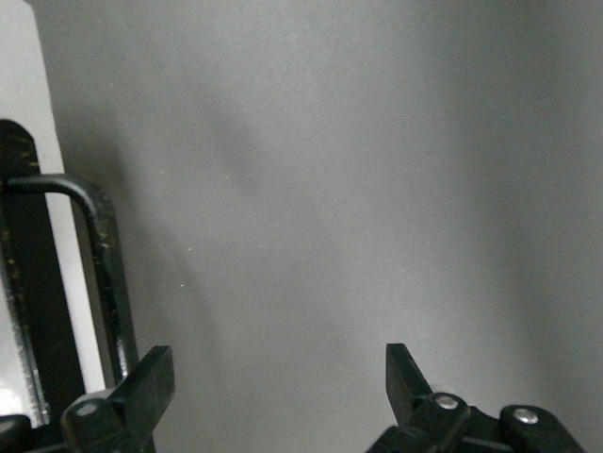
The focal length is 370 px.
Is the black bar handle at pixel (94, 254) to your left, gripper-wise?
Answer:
Yes.
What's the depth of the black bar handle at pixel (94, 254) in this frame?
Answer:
14.7 centimetres.
